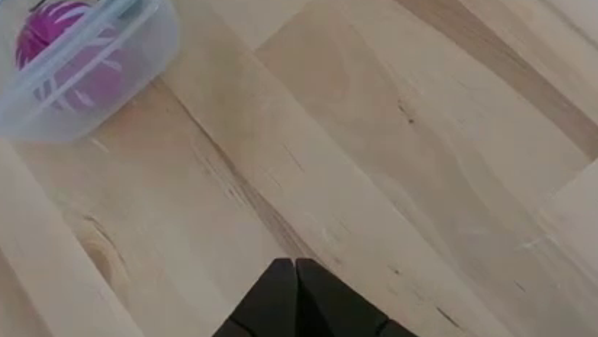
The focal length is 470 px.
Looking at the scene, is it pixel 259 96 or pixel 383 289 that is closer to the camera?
pixel 383 289

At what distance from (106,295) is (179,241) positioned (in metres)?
0.050

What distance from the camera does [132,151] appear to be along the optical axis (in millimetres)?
256

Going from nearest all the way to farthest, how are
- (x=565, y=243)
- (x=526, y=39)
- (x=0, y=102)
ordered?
(x=0, y=102) < (x=565, y=243) < (x=526, y=39)

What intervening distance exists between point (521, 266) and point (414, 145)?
74 millimetres

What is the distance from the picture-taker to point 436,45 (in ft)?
0.815

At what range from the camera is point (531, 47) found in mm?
243

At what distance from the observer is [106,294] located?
24.2cm

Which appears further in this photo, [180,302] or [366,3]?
[366,3]

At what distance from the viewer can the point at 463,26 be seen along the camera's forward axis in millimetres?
249

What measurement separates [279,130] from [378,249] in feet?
0.257

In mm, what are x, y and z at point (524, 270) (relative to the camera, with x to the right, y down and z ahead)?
(103, 47, 223)

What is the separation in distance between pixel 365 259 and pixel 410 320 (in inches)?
1.37

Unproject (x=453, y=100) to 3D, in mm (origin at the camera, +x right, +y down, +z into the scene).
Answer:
(75, -33, 242)

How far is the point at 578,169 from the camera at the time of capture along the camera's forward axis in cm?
22.9

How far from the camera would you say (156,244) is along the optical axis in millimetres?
244

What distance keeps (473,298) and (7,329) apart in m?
0.246

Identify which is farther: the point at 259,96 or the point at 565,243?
the point at 259,96

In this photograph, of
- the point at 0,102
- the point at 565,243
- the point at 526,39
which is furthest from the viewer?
the point at 526,39

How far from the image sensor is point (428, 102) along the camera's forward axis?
0.797 ft

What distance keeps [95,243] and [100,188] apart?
0.101ft

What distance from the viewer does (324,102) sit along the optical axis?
24.9 centimetres

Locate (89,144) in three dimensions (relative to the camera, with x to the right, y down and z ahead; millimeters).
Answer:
(-119, -14, 260)
